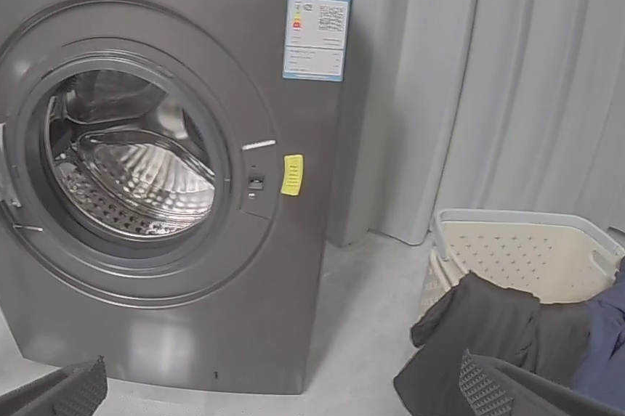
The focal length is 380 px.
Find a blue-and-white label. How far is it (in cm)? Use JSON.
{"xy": [317, 6], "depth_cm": 40.0}
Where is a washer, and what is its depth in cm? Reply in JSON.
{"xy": [133, 88], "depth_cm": 74.2}
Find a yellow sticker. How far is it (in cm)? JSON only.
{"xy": [293, 176], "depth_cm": 48.4}
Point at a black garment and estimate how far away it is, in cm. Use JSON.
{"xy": [487, 320], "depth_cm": 46.6}
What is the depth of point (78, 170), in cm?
79.9
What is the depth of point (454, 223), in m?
0.702
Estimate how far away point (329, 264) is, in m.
1.113
